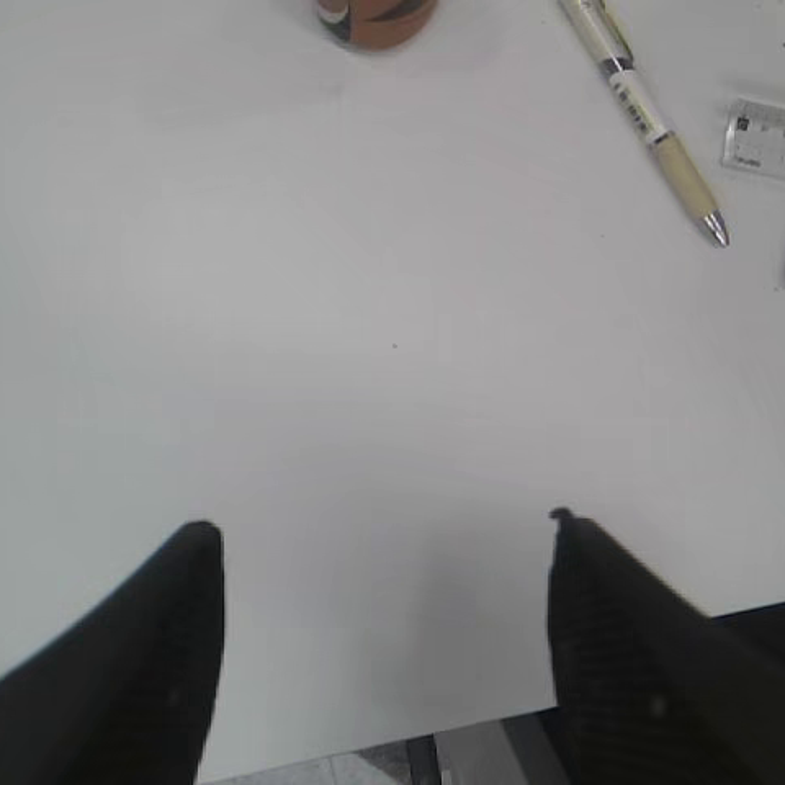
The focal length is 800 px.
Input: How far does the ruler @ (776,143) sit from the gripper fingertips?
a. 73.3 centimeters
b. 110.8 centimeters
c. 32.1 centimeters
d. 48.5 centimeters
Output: c.
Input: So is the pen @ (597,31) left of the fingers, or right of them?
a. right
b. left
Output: a.
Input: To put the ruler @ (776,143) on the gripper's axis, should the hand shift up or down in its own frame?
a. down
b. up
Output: b.
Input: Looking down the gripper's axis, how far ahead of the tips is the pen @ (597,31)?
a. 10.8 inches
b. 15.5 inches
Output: a.
